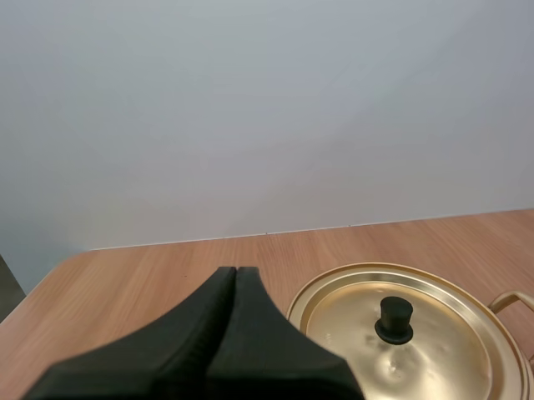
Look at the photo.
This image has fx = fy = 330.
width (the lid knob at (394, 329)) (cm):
2.3
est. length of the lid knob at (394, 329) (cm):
3.3
